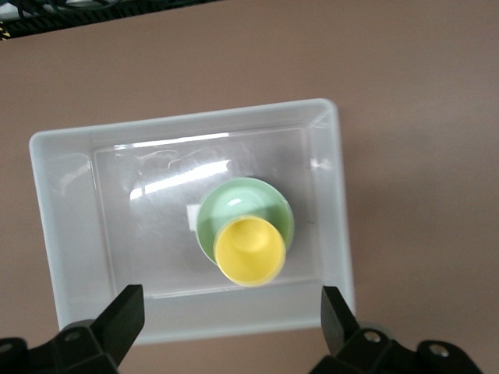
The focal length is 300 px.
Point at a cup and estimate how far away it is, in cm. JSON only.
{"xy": [249, 251], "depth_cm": 35.8}
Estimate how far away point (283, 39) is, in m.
0.399
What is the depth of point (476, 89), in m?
0.403
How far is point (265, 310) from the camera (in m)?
0.371
